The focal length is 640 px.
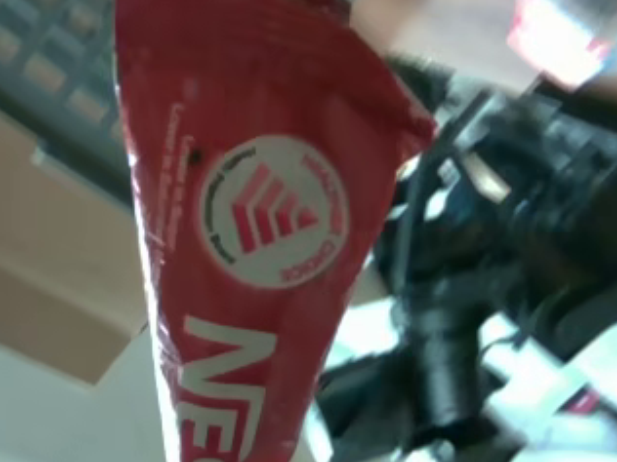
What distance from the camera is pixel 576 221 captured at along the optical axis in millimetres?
439

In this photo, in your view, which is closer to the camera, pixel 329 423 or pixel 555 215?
pixel 329 423

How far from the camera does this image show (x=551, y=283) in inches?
16.34

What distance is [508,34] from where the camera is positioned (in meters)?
0.522

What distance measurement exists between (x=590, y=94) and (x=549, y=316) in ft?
0.579

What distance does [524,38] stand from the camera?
0.399 metres

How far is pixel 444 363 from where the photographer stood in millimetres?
423

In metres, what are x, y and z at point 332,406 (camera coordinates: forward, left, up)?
(0.418, -0.015, -0.116)

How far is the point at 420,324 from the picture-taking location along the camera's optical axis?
1.334 ft

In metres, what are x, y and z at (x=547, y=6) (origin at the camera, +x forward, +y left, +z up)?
(0.351, -0.121, 0.115)

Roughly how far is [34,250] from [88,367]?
257 millimetres

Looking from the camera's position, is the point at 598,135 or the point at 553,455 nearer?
the point at 598,135

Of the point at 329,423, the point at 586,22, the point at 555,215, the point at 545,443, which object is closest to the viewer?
the point at 586,22

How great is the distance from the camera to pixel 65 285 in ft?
3.276

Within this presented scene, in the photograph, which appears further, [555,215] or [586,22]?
[555,215]

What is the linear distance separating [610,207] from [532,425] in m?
0.177

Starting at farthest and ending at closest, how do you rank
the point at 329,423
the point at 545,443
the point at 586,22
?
the point at 545,443 → the point at 329,423 → the point at 586,22

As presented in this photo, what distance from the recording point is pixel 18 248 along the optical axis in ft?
3.098

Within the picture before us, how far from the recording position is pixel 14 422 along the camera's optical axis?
2.604 metres

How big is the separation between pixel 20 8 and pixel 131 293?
2.280 ft

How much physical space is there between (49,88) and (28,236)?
0.586 m

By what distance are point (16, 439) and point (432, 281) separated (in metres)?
2.812

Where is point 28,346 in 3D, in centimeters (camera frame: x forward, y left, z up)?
(102.9, 48.3, -19.8)
